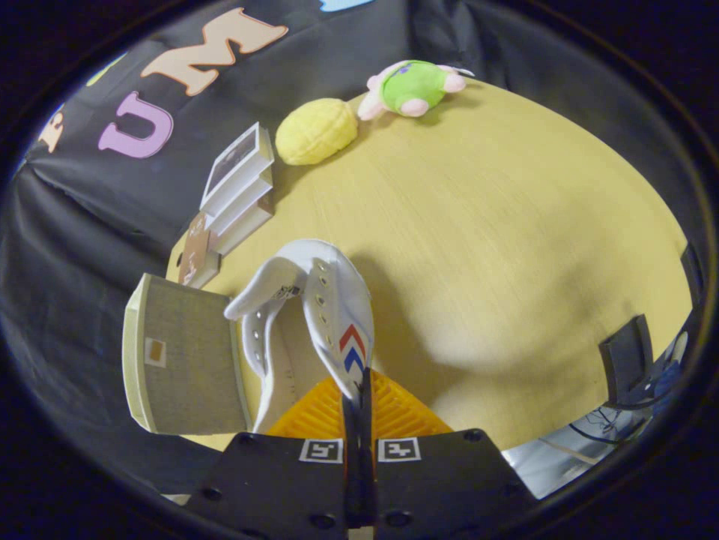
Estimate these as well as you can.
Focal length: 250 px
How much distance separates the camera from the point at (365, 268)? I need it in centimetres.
29.0 centimetres
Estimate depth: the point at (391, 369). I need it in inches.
8.9 inches
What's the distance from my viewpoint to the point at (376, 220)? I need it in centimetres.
31.0 centimetres
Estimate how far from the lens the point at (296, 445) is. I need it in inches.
2.5 inches
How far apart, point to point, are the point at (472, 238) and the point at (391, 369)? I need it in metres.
0.174 metres
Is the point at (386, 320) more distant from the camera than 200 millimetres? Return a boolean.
true
